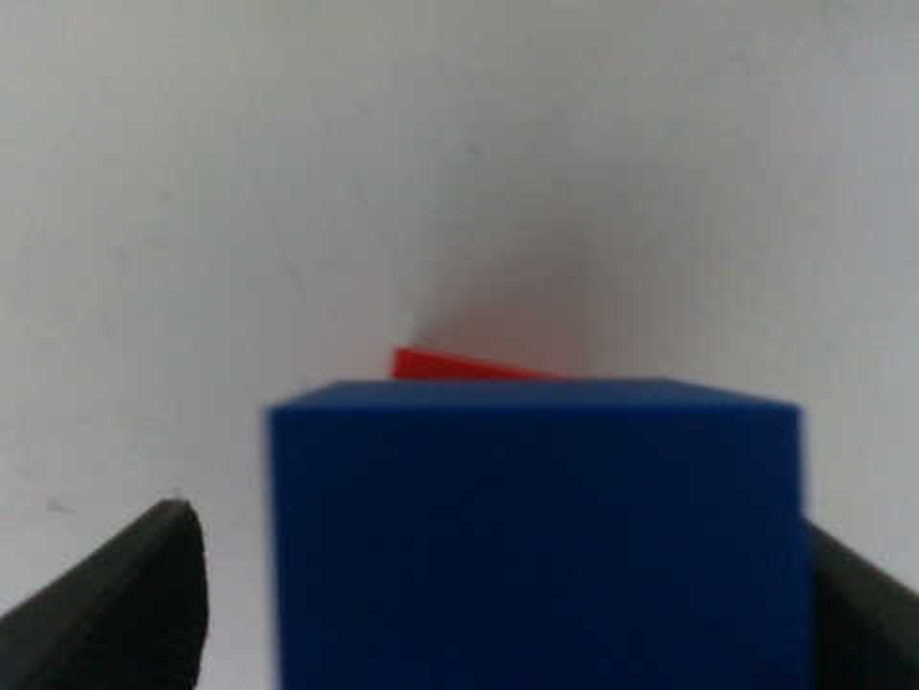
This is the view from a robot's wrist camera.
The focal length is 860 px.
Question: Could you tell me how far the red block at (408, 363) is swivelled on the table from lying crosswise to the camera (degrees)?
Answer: 0°.

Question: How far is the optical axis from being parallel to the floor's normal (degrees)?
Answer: 4°.

